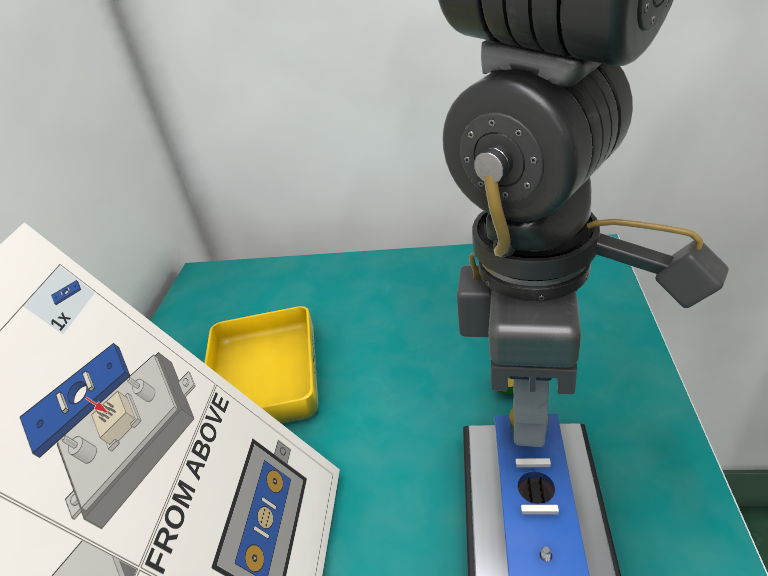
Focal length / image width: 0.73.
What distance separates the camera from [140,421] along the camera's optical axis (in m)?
0.351

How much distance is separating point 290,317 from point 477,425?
245mm

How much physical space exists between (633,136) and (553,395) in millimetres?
404

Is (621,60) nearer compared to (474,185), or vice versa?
(621,60)

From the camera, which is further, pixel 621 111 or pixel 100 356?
pixel 100 356

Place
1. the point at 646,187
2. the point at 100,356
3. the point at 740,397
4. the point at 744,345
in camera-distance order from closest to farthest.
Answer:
the point at 100,356 < the point at 646,187 < the point at 744,345 < the point at 740,397

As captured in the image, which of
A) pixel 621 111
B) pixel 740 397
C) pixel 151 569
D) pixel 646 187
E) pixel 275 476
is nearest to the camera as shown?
pixel 621 111

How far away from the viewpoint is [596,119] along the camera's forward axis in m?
0.254

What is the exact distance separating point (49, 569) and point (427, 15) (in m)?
0.641

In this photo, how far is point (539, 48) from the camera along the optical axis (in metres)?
0.241

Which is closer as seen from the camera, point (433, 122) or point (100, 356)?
point (100, 356)

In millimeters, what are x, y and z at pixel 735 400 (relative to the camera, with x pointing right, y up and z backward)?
(633, -203, -1022)

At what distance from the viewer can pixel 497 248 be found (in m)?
0.291

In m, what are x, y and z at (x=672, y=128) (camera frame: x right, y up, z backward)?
(0.370, 0.205, -0.728)

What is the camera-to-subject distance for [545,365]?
30.9 cm

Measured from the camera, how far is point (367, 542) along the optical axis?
0.435m

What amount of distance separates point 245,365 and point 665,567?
0.418m

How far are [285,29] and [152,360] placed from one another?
0.481 metres

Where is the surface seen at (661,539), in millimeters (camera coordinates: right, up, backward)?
(199, -180, -407)

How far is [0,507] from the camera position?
27.0cm

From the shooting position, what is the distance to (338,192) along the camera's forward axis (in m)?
0.825

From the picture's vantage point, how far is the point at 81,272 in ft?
1.199

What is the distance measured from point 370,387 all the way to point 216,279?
0.988ft
